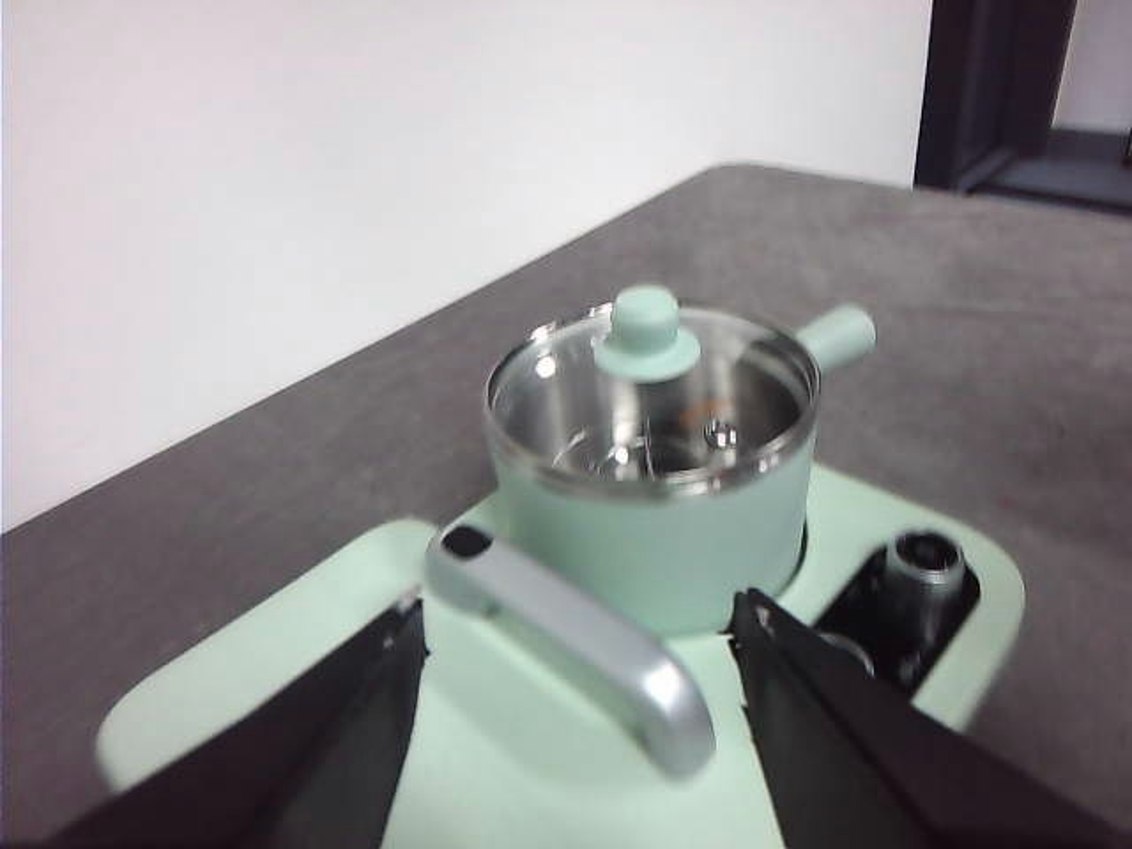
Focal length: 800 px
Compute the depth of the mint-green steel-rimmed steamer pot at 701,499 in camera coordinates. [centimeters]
~32.4 centimeters

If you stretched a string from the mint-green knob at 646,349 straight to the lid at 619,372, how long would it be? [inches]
~0.6 inches

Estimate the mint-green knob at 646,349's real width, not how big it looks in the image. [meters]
~0.043 meters

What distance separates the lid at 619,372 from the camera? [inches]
~14.3 inches

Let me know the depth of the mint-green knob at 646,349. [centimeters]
~36.0 centimeters

